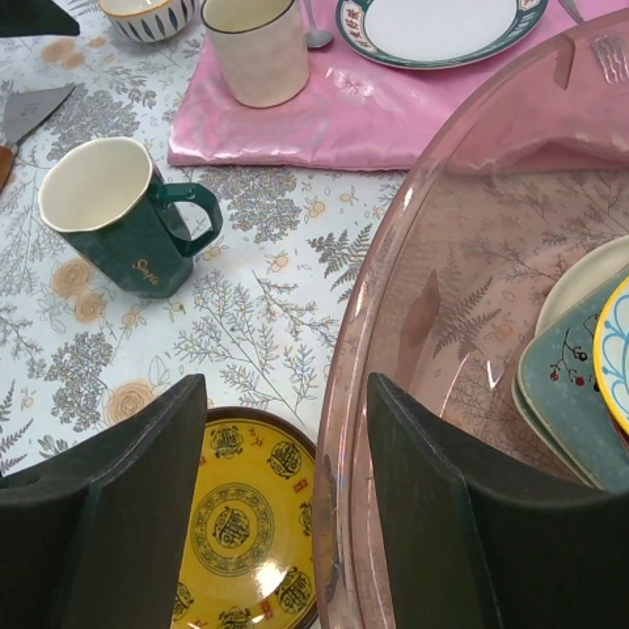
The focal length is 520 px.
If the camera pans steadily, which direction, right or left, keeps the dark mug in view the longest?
left
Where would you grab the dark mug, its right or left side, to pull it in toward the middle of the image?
right
